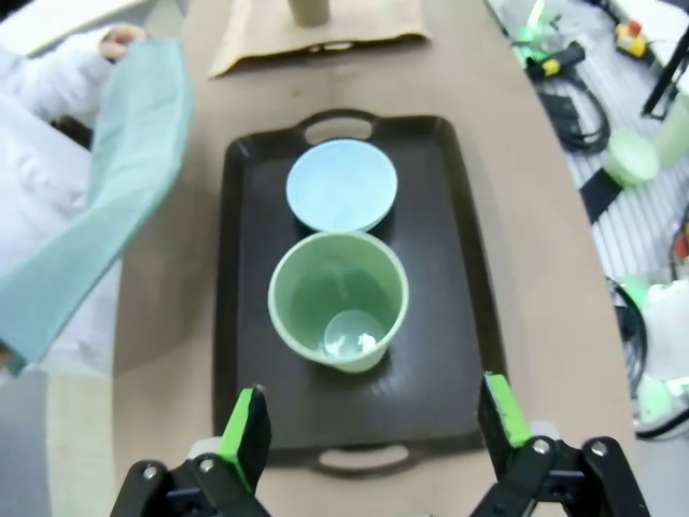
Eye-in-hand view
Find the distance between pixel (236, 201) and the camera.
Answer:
Somewhere near 456 mm.
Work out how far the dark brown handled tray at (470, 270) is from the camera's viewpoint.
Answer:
Around 401 mm.
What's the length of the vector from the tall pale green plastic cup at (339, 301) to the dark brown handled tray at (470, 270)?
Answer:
About 145 mm apart.
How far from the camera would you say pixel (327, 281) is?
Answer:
I'd say 317 mm.
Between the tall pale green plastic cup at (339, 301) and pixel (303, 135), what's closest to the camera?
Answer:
I'd say the tall pale green plastic cup at (339, 301).
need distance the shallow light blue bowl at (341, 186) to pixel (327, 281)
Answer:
I'd say 123 mm.
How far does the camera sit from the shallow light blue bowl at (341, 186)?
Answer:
I'd say 397 mm.
